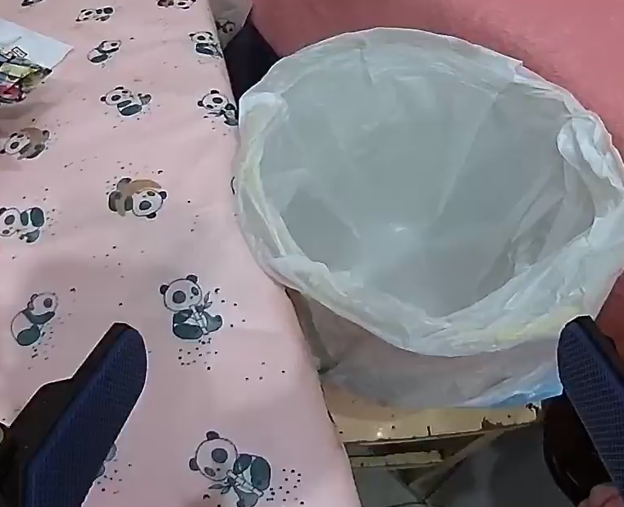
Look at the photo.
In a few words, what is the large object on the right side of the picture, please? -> A bin lined with a plastic bag
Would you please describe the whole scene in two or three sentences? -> A surface covered in pink fabric with a panda print fills the left side, with a colourful packet at its upper left edge. To the right is an open bin lined with a whitish plastic bag, with a pinkish-red surface behind it. Two dark blue gripper fingers reach in from the lower left and lower right.
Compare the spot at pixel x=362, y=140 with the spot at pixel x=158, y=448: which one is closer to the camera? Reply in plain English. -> The spot at pixel x=158, y=448 is closest.
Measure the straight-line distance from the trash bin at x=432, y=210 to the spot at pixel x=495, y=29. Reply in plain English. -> That's roughly 7.3 in.
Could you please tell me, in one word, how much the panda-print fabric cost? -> Unknown
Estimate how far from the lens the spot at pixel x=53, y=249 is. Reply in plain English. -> The spot at pixel x=53, y=249 sits about 10.2 in away.
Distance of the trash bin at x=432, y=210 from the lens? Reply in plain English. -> Roughly 19.2 in.
